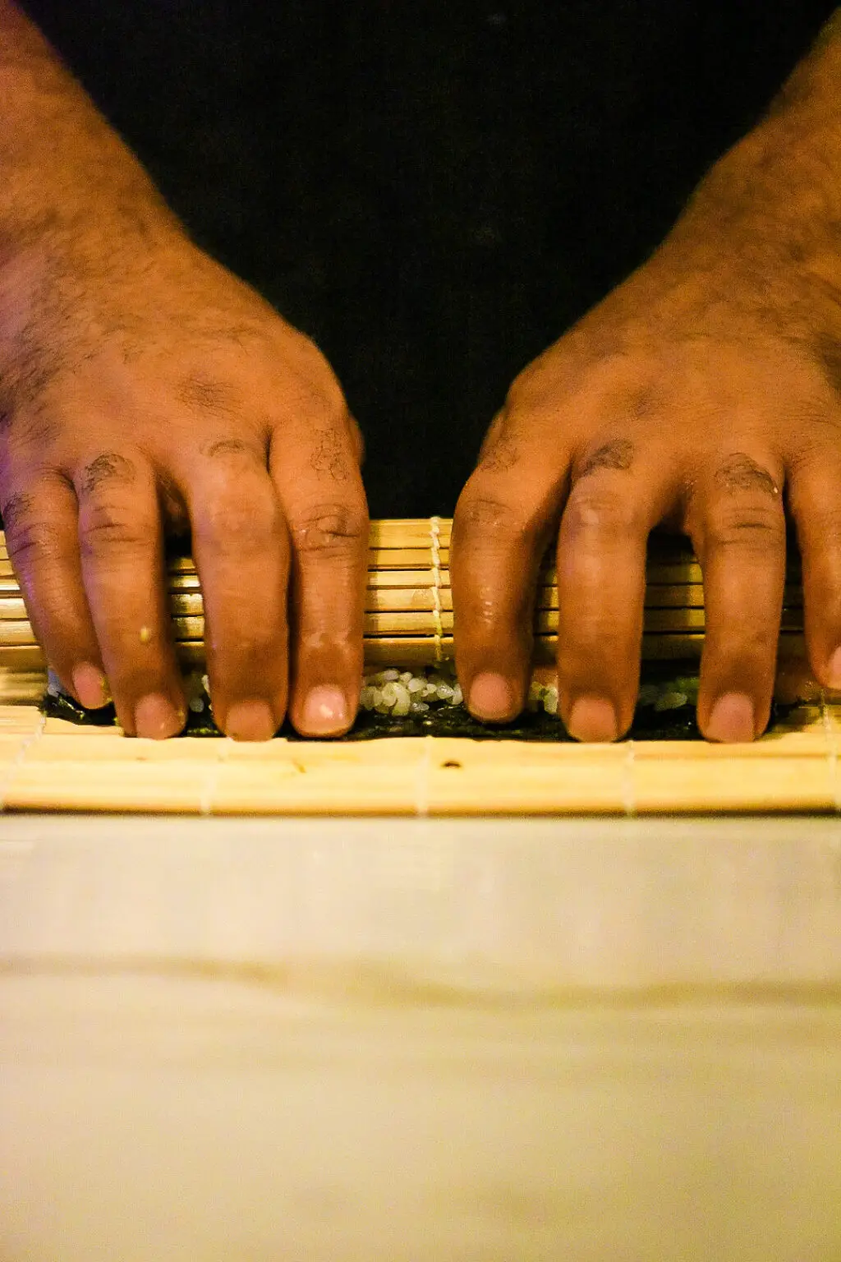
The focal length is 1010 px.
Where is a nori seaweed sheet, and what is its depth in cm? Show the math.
Pixel: (445, 723)
Opposite edges: (42, 708), (778, 718)
Apparent span = √((778 - 42)² + (718 - 708)²) = 736 px
Actual span ≈ 19.0 cm
Depth = focal length · actual span / apparent span = 1010 · 19.0 / 736 = 26.1 cm
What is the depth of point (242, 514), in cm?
25.1
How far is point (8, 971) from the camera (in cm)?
22.0
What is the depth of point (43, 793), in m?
0.24
